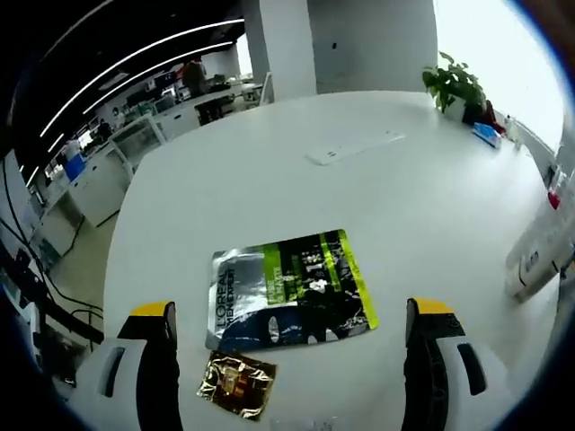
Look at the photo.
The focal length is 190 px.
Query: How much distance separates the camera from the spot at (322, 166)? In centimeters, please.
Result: 32.1 cm or so.
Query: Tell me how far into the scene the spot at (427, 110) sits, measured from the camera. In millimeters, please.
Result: 634 mm from the camera.
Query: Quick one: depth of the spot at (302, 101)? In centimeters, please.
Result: Around 73.9 cm.
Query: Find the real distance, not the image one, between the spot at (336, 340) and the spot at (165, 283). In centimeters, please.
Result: About 20.4 cm.
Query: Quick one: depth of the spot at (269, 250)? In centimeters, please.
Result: About 20.8 cm.
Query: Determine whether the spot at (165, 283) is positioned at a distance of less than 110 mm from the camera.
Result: no
